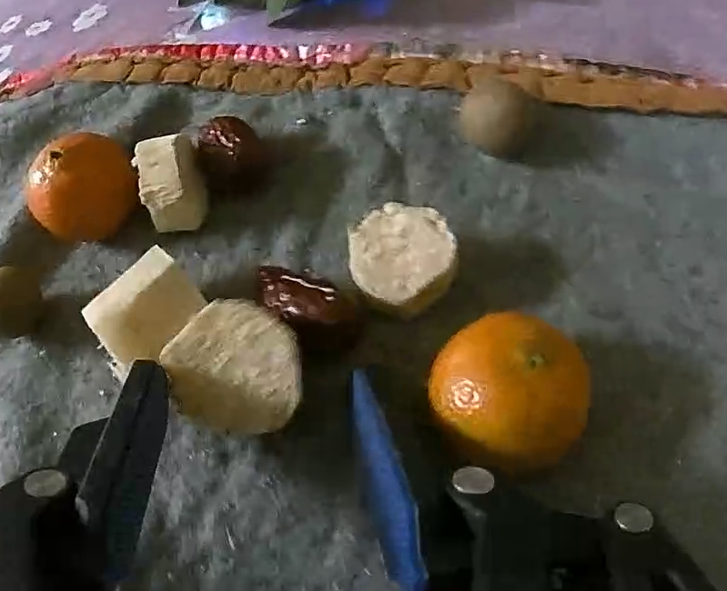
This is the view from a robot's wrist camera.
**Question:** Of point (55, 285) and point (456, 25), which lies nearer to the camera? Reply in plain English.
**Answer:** Point (55, 285), by the look of it.

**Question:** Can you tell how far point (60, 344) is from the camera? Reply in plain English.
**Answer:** I'd estimate 14.3 cm.

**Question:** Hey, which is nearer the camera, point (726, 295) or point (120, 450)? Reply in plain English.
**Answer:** Point (120, 450) is closest.

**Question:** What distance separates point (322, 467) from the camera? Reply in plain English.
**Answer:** Estimated at 12.1 cm.

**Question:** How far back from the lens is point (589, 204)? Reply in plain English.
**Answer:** About 14.6 cm.

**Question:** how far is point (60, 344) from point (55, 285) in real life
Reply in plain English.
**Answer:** Approximately 2.2 cm.

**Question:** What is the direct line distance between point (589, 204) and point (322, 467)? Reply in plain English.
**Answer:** Around 9.8 cm, point to point.

